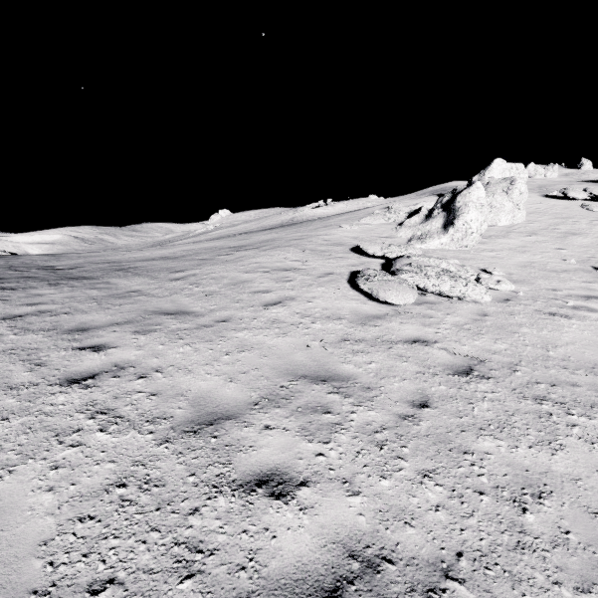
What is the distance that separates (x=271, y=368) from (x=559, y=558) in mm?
3627

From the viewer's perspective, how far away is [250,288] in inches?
349

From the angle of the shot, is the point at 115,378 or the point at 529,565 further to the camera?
the point at 115,378

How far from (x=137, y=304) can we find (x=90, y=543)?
6181 millimetres

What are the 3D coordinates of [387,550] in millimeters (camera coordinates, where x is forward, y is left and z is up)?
(2507, -703, -2005)

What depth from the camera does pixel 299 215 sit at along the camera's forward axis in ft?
165

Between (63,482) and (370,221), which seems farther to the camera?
(370,221)

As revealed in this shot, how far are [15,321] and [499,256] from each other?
49.0 ft

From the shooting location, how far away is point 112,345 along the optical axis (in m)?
5.54

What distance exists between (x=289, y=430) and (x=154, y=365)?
8.22 ft

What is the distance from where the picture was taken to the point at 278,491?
117 inches

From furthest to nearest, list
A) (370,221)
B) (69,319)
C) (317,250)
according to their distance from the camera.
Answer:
(370,221)
(317,250)
(69,319)

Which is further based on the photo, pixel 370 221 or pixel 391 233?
pixel 370 221

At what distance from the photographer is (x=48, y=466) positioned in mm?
3109

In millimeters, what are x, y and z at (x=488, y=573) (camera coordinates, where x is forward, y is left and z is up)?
(2380, -1421, -2068)

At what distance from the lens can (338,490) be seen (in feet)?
9.84

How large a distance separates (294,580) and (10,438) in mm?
3390

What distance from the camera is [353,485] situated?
10.0ft

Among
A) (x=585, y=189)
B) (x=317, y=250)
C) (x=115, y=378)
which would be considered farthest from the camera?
(x=585, y=189)

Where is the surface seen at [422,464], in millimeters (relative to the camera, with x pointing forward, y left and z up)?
(3332, -1293, -1736)

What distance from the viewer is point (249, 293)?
333 inches

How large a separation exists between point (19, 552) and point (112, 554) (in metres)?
0.72

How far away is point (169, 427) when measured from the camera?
12.1ft
